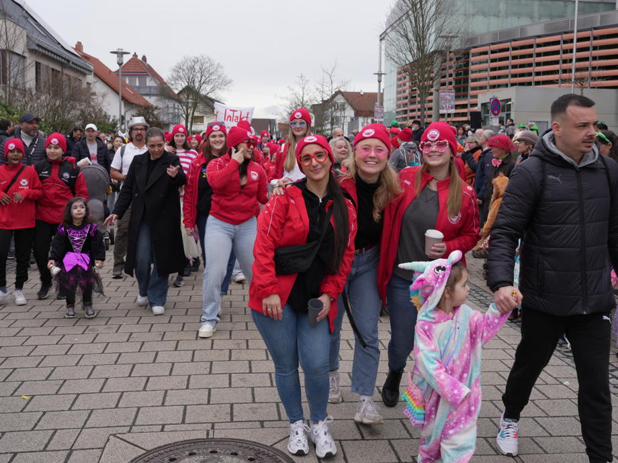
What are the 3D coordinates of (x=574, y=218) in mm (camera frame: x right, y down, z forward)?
(1366, -68, 3296)

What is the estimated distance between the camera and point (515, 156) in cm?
917

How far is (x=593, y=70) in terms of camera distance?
34190mm

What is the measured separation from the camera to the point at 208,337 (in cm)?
603

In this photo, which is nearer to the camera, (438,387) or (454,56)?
(438,387)

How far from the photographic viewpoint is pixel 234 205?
19.8ft

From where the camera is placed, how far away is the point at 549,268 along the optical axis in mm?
3358

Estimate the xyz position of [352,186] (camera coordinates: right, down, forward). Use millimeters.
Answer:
(280, -289, 4073)

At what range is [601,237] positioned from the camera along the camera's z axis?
10.9 ft

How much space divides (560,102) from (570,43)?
35.6 metres

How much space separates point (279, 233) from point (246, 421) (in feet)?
4.56

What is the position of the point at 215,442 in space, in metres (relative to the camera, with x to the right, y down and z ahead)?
(-0.56, 1.27, 3.90)

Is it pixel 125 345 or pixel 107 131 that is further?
pixel 107 131

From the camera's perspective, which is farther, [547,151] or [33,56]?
[33,56]

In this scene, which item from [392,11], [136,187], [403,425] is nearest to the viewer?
[403,425]

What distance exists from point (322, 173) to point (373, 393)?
1702 millimetres

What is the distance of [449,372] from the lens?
3.34m

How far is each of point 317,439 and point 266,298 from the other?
909 mm

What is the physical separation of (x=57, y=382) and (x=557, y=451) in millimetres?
3529

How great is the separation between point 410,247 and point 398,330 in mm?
579

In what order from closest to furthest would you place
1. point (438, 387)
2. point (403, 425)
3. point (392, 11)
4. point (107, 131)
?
point (438, 387) → point (403, 425) → point (107, 131) → point (392, 11)

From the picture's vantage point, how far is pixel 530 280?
346 centimetres

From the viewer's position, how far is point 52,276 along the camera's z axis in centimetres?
762
